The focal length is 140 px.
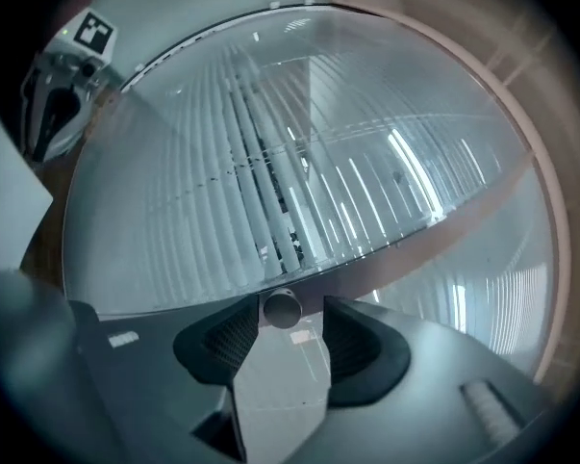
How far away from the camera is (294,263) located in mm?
147

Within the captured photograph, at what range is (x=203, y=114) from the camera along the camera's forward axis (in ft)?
0.669

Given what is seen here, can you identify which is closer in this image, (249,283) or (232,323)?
(232,323)

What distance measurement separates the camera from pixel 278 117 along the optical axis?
18.1 centimetres

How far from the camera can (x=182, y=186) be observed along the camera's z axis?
17.3 cm

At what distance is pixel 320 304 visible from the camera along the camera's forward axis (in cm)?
11.9

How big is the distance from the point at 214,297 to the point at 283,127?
237 millimetres

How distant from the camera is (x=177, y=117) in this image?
210mm

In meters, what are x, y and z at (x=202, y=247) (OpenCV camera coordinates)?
(-0.103, 0.019, 0.157)

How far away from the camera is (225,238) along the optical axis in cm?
15.5

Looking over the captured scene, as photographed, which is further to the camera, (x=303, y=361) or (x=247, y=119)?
(x=247, y=119)

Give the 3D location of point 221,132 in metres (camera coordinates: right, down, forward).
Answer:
(-0.109, -0.157, 0.191)

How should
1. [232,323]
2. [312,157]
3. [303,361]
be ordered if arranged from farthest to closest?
[312,157], [303,361], [232,323]

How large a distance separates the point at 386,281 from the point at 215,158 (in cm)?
25.5

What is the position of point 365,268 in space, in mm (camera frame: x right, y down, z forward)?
(66, 32, 118)

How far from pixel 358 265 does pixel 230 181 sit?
171 millimetres

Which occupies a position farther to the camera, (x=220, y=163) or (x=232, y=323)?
(x=220, y=163)

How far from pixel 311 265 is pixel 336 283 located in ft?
0.110

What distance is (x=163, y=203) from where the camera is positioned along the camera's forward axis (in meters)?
0.171

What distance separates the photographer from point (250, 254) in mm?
155

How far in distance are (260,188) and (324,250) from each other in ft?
0.338

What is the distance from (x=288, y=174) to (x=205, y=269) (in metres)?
0.148

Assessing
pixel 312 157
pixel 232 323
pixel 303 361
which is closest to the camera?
pixel 232 323
